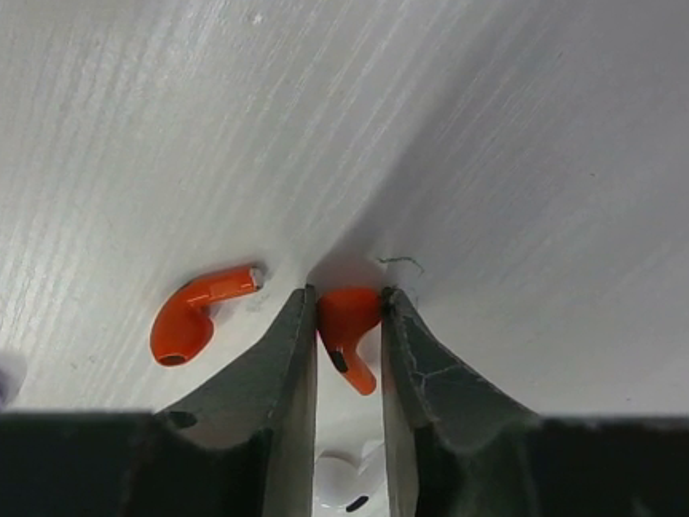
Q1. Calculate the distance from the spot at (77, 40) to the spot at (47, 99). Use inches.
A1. 0.6in

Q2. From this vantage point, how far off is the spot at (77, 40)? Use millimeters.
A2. 122mm

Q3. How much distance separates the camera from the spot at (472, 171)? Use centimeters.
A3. 13.0cm

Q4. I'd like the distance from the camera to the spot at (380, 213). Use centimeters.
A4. 13.7cm

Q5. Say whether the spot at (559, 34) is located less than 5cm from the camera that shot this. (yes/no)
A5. No

